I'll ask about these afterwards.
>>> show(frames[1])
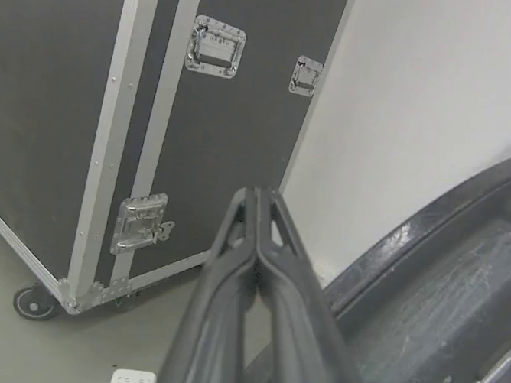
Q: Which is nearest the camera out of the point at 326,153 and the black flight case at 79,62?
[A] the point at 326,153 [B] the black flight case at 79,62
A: [B] the black flight case at 79,62
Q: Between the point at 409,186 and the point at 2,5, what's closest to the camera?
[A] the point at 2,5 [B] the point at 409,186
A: [A] the point at 2,5
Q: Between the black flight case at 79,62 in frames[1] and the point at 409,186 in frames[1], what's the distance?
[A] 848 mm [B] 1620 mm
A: [A] 848 mm
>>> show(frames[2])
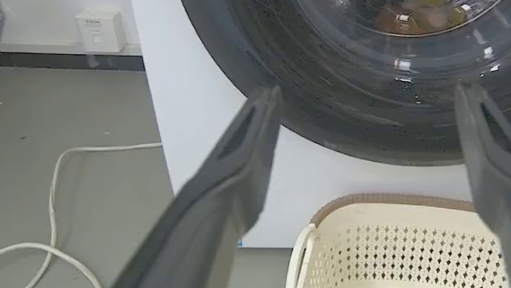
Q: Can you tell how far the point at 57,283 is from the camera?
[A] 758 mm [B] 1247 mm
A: [A] 758 mm
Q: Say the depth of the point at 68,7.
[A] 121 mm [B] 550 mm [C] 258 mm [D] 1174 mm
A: [D] 1174 mm
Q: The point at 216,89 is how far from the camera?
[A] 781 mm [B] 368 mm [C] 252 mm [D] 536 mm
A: [D] 536 mm
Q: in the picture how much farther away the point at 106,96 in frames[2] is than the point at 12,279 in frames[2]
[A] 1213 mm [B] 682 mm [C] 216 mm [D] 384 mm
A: [D] 384 mm
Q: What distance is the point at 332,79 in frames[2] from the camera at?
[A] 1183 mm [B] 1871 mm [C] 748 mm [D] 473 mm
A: [D] 473 mm
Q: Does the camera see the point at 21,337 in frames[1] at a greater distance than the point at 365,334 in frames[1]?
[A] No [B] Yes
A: [B] Yes
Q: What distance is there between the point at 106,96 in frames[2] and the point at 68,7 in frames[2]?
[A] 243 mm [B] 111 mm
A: [A] 243 mm
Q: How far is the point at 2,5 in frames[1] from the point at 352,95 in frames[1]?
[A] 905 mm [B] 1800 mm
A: [A] 905 mm
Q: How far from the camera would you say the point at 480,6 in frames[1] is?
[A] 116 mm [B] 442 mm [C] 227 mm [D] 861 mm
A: [D] 861 mm
